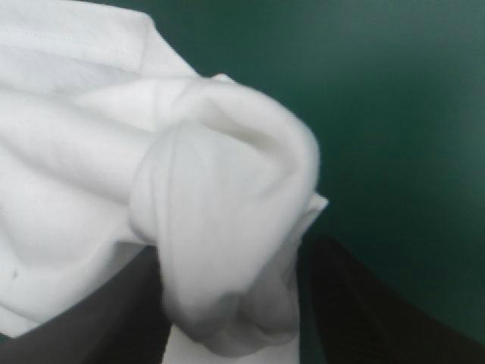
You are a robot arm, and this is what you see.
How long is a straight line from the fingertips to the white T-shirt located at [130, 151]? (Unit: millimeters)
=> roughly 51mm
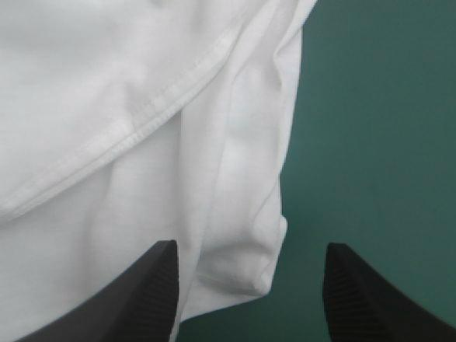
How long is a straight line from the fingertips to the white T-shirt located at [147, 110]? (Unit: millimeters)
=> roughly 76mm
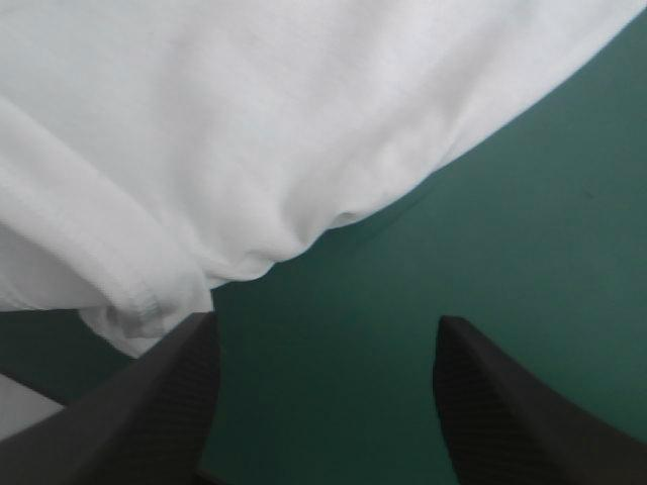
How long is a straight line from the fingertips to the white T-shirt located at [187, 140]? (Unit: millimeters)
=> roughly 83mm
